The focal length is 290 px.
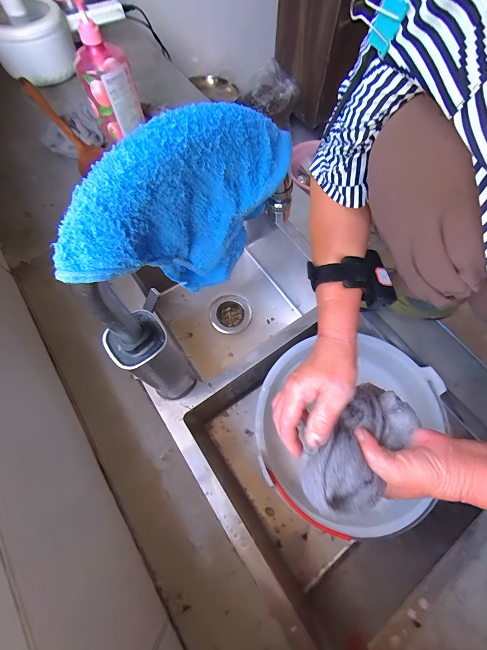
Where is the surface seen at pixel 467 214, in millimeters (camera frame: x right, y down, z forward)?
(141, -70, 172)

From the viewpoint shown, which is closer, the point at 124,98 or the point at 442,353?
the point at 442,353

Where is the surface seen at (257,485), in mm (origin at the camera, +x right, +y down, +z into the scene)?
(32, 324, 594)

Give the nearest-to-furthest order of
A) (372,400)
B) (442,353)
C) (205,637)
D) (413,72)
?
(413,72) < (372,400) < (205,637) < (442,353)

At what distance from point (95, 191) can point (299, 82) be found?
70.84 inches

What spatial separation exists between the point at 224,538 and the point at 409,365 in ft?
1.28

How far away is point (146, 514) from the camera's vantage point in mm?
413

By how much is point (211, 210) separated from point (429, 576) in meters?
0.53

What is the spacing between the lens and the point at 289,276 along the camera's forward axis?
707 mm

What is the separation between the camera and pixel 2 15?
0.68m

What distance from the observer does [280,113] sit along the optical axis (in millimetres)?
1497

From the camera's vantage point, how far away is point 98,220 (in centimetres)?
15.2

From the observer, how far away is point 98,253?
161mm

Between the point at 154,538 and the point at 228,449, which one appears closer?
the point at 154,538

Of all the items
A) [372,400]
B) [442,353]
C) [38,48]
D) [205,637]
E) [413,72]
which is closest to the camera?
[413,72]

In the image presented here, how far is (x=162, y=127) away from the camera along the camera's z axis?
0.14 meters

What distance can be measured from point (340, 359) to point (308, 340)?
0.672ft

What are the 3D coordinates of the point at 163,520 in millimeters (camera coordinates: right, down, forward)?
(-108, 268, 411)

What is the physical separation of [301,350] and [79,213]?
40.3cm

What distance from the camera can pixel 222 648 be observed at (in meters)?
0.36

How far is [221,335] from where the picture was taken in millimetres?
729

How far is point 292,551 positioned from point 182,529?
0.888ft

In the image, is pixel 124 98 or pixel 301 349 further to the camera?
pixel 124 98
